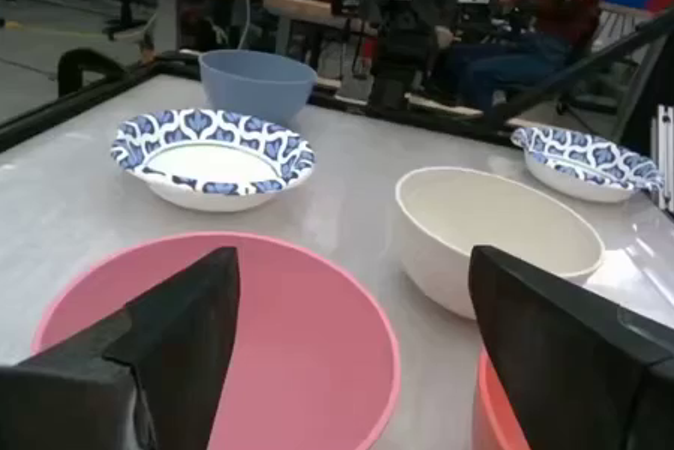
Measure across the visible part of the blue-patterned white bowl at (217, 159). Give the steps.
True size: about 18.4 cm
Edge pixels: (116, 160), (313, 160)
Size in pixels = 313 - 116 = 197 px
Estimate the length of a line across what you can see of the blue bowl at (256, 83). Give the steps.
True size: about 13.3 cm
Edge pixels: (201, 71), (307, 96)
Size in pixels = sqrt((307 - 201)^2 + (96 - 71)^2) = 109 px
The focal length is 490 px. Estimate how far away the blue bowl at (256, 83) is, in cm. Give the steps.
Depth = focal length * true size / size in pixels = 490 * 13.3 / 109 = 59.8 cm
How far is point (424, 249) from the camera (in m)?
0.35
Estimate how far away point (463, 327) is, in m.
0.36
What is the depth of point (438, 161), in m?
0.65
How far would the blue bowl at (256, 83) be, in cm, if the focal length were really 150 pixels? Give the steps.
Depth = focal length * true size / size in pixels = 150 * 13.3 / 109 = 18.3 cm
